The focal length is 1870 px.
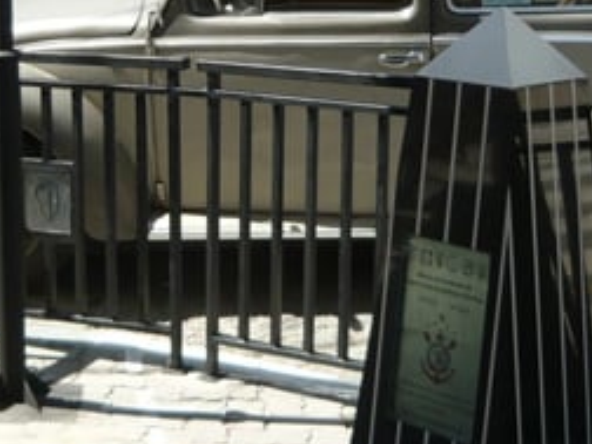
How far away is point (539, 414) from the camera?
16.4ft

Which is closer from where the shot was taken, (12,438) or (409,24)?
(12,438)

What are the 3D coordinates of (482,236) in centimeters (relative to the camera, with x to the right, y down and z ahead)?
(49, 4, 498)

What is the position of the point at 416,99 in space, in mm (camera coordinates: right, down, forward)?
(332, -336, 5173)

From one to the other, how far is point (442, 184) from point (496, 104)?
0.94 feet

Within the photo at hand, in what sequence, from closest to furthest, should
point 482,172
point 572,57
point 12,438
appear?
point 482,172, point 12,438, point 572,57

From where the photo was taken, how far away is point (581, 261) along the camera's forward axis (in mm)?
5088

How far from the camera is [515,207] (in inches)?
194

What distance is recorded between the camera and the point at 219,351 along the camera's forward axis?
6996 mm

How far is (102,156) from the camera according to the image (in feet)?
24.7

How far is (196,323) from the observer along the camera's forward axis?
7.61 metres

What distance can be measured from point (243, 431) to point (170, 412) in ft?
1.04

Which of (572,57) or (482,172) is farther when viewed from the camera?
(572,57)

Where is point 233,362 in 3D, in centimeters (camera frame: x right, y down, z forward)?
(-23, 51, 678)

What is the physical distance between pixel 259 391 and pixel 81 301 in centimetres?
83

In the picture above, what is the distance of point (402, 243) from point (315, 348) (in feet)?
5.93

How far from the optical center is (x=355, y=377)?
264 inches

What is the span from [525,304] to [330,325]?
2.68 m

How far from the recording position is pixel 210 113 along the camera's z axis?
641 centimetres

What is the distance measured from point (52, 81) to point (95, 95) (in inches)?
17.2

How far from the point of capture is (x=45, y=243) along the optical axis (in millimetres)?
6787

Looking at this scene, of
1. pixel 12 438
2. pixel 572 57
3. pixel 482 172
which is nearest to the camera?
pixel 482 172

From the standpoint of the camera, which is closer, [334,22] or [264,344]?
[264,344]
